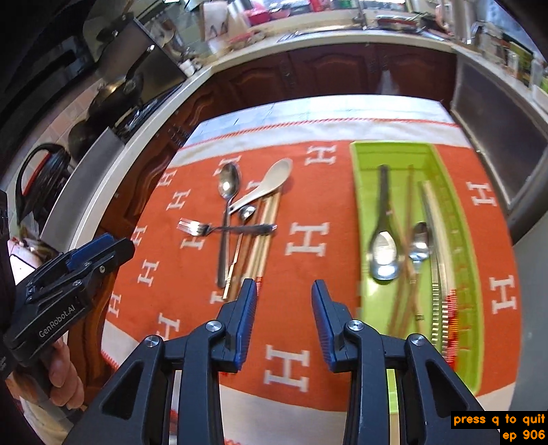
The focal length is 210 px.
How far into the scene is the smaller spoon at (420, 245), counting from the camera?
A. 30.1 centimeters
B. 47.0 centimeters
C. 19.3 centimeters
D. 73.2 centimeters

C

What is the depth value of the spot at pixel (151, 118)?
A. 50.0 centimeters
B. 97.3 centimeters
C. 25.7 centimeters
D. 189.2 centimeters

A

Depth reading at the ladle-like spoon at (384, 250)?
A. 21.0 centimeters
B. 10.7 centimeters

A

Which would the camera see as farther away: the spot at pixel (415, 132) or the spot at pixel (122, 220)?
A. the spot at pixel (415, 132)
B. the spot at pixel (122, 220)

B

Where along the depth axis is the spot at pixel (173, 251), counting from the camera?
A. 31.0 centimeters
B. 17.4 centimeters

A

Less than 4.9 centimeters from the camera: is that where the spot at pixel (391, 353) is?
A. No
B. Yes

A

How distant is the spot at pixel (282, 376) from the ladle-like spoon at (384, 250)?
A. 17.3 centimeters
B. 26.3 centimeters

A

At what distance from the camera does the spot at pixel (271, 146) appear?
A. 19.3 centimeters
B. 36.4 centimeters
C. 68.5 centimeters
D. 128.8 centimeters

B

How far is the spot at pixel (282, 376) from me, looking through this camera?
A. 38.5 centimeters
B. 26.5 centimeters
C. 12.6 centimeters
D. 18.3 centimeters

D

